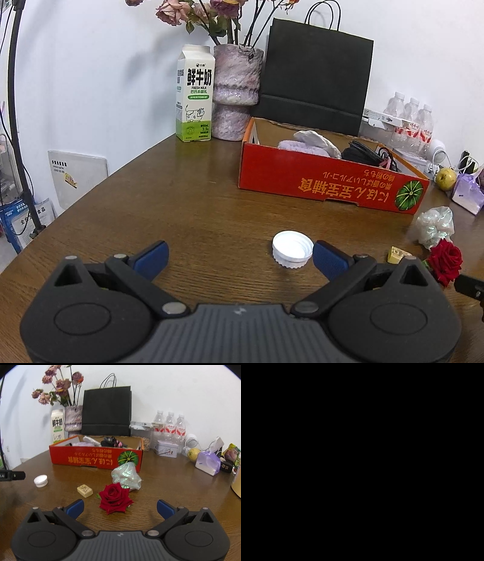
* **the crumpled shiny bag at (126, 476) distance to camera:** 21 cm
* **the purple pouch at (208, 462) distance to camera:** 34 cm
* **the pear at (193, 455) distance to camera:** 42 cm
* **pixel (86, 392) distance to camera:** 45 cm
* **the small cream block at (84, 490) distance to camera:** 22 cm
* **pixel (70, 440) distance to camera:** 47 cm
